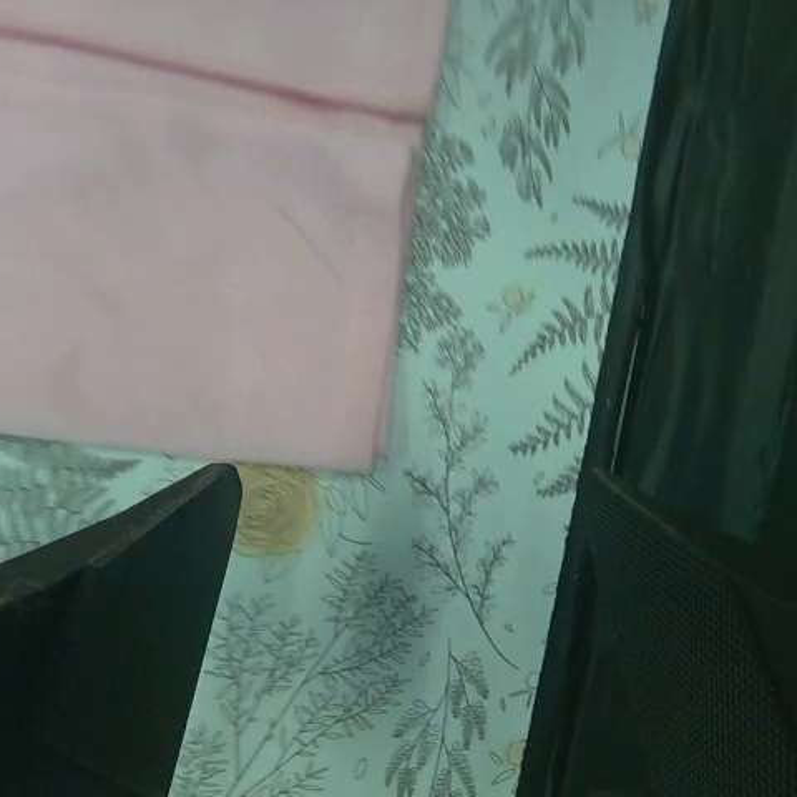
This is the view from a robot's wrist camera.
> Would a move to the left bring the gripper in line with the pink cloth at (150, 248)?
yes
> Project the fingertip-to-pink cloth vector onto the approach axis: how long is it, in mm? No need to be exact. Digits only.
99
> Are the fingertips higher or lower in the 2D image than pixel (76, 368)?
lower
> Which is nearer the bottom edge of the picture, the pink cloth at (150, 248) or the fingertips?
the fingertips
